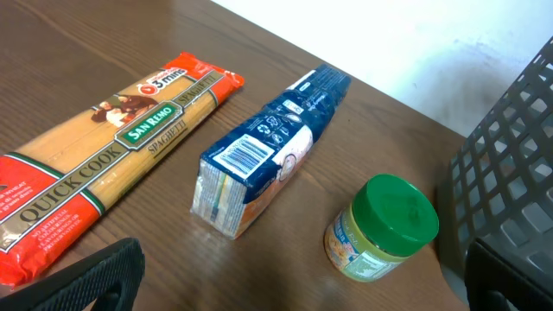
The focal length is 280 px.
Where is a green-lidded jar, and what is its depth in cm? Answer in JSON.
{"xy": [384, 227], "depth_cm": 21.1}
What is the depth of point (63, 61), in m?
0.340
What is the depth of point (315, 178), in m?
0.341
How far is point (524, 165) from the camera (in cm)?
24.4
